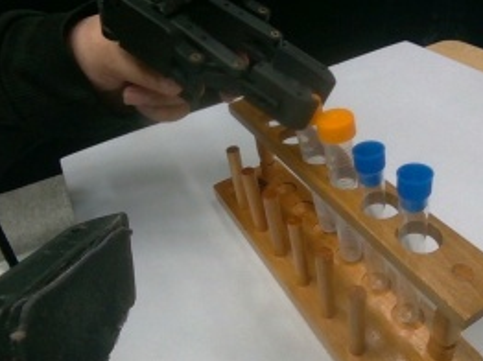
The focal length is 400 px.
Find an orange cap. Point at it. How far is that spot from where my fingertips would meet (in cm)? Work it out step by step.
Where the fingertips would meet: at (318, 229), depth: about 11.2 cm
Orange cap: at (334, 120), depth: about 21.4 cm
Forward = object depth - fingertip depth = 21.4 - 11.2 = 10.2 cm
Right of the fingertips: about 1.7 cm
Down from the fingertips: about -5.2 cm
Distance = sqrt(forward^2 + right^2 + down^2) = sqrt(10.2^2 + 1.7^2 + (-5.2)^2) = 11.6 cm
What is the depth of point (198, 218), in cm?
35.4
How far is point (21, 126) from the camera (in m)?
0.289
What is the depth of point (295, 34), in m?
1.252
